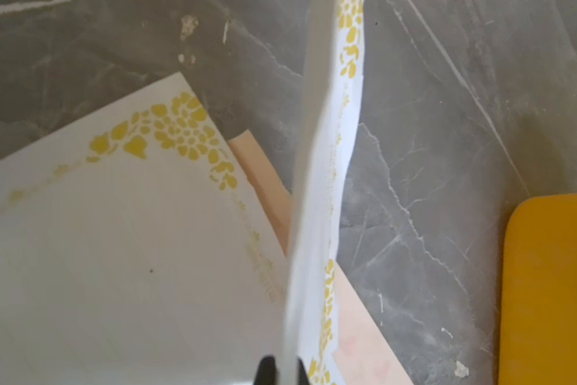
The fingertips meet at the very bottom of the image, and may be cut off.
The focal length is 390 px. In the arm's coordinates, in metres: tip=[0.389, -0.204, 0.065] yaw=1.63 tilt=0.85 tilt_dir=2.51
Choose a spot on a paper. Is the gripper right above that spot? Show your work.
Paper: pixel (34, 332)
Going straight down, the gripper lands at: (200, 338)
Error right in the picture ≈ -0.047 m
Error up in the picture ≈ 0.008 m
Picture right, in the arm's axes = (cos(yaw), sin(yaw)) = (cos(1.63), sin(1.63)) = (-0.059, 0.998)
Picture up, in the arm's axes = (-sin(yaw), cos(yaw)) = (-0.998, -0.059)
Move = error right * picture right + error up * picture up = -0.047 * (-0.059, 0.998) + 0.008 * (-0.998, -0.059) = (-0.005, -0.047) m
Target = tip + move = (0.389, -0.204) + (-0.005, -0.047) = (0.384, -0.251) m
Length of the move = sqrt((-0.005)^2 + (-0.047)^2) = 0.047 m
Lined up (within 0.02 m)? 0.047 >= 0.02, so no
